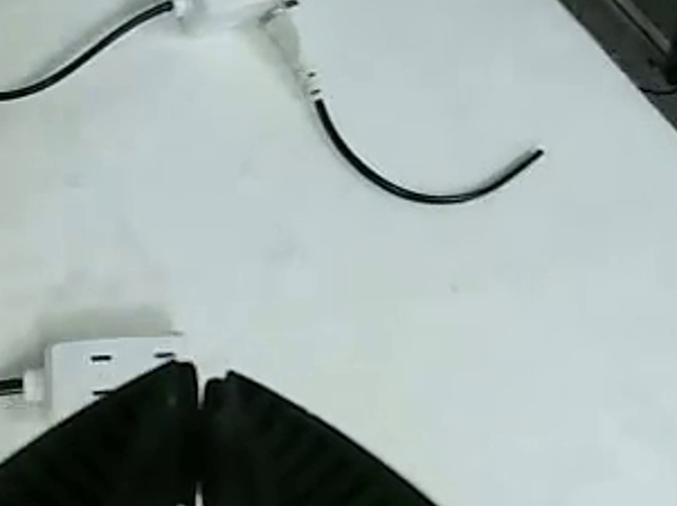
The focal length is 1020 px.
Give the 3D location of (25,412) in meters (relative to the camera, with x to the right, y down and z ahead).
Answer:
(-0.111, 0.057, 0.354)

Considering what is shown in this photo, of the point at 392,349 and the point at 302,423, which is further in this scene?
the point at 392,349

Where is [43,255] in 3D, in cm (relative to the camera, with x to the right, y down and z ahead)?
(-11.1, 0.1, 37.6)

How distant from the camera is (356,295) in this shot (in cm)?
41.7

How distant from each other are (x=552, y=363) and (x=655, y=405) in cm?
5.0

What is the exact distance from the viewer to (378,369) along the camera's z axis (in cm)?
41.0

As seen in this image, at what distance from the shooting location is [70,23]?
16.13 inches

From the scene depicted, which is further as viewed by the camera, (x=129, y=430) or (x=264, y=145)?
(x=264, y=145)

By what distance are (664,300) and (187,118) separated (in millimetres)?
225

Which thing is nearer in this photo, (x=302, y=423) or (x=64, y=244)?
(x=302, y=423)

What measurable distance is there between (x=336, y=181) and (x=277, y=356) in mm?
82

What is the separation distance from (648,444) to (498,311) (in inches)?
3.26

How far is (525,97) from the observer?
0.480m

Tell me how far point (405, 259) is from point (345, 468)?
321 millimetres

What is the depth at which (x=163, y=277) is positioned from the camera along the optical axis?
391mm

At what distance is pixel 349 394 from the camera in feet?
1.321

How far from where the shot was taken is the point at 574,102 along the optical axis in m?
0.490

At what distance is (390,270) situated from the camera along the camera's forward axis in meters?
0.427

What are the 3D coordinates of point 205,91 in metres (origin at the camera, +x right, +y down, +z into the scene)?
(-0.055, -0.068, 0.424)

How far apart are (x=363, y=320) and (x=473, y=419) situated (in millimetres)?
59

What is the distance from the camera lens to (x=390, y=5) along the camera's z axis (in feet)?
1.544
